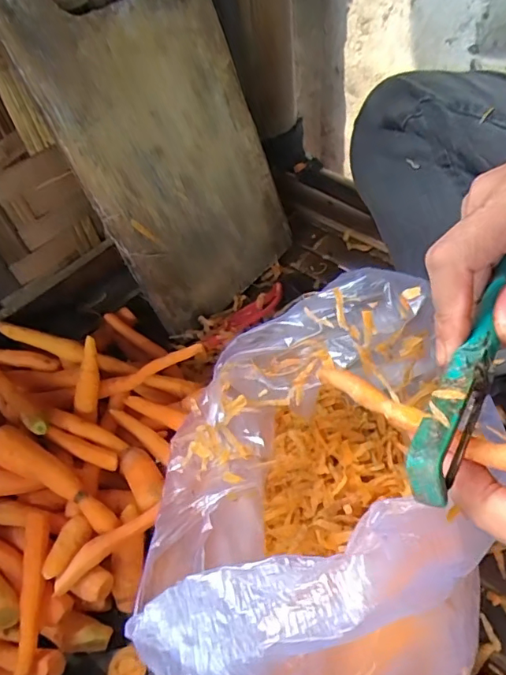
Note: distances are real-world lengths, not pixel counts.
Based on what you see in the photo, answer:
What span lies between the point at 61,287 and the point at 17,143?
0.120 m

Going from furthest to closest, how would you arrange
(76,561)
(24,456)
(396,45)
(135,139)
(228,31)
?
(396,45)
(228,31)
(135,139)
(24,456)
(76,561)

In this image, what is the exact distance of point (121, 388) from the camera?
1.206 ft

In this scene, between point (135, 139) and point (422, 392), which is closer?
point (422, 392)

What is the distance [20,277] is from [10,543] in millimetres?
201

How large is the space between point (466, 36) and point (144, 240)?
69.9 cm

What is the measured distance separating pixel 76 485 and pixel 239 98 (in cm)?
31.2

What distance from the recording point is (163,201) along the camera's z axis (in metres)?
0.395

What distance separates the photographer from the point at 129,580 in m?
0.313

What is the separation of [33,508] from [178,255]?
0.206 meters

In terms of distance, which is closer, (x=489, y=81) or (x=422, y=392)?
(x=422, y=392)

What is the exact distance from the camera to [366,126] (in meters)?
0.447

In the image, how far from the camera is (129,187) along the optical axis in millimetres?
374

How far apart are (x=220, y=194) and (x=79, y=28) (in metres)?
0.145

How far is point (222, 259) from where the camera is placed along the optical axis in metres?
0.446

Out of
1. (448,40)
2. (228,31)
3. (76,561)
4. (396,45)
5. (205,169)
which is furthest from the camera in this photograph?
(396,45)

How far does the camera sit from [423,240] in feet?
1.288

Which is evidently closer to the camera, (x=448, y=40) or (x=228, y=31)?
(x=228, y=31)

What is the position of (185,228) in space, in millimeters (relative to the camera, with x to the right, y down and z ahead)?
(-52, -86, 414)

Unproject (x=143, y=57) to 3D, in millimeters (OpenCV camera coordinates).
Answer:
(-73, -190, 361)

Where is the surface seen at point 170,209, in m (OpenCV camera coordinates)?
(-0.061, -0.097, 0.401)

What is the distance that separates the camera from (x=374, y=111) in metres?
0.433

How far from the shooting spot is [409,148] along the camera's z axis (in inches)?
15.84
